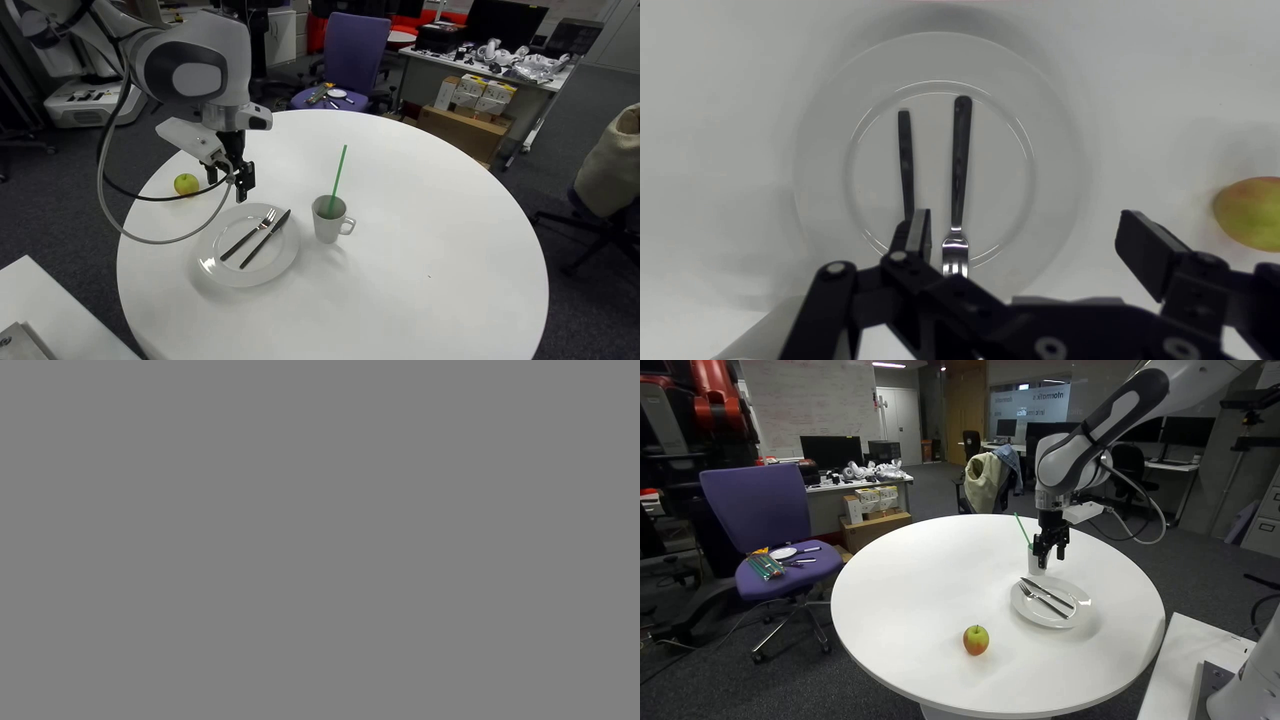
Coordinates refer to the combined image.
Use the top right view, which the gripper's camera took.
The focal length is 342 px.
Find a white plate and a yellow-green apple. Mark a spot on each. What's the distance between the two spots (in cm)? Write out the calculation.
White plate: at (934, 160), depth ≈ 31.7 cm
Yellow-green apple: at (1252, 215), depth ≈ 30.0 cm
Gap across the image ≈ 28.4 cm
Depth gap = 31.7 − 30.0 = 1.7 cm
Distance = √(gap across the image² + depth gap²) = √(28.4² + 1.7²) = 28.5 cm
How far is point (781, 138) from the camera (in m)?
0.313
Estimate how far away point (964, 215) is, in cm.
32.8
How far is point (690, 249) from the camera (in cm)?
32.9
